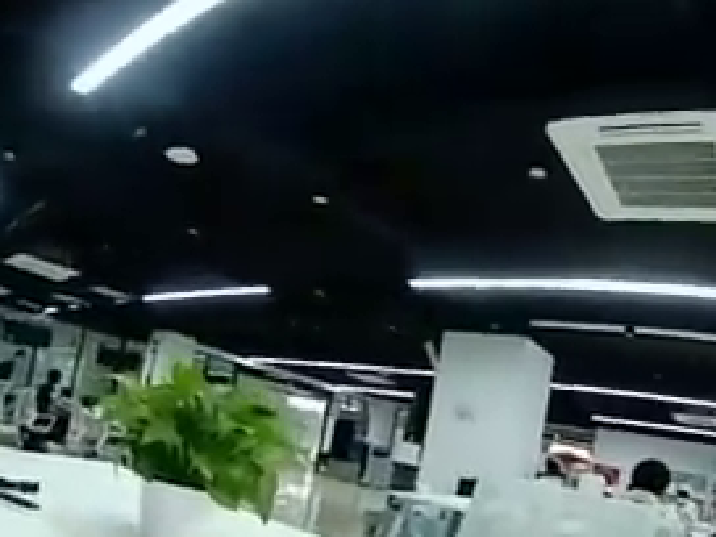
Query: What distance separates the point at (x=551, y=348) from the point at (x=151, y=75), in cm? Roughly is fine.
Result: 442 cm
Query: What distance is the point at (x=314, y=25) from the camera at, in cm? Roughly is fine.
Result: 237 cm
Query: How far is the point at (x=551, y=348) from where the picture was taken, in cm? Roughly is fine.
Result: 539 cm
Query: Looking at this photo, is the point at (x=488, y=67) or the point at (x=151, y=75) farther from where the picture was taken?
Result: the point at (x=151, y=75)
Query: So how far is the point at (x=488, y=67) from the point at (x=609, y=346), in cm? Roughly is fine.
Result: 371 cm
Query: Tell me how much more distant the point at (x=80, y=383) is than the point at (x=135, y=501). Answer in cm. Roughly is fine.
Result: 355 cm
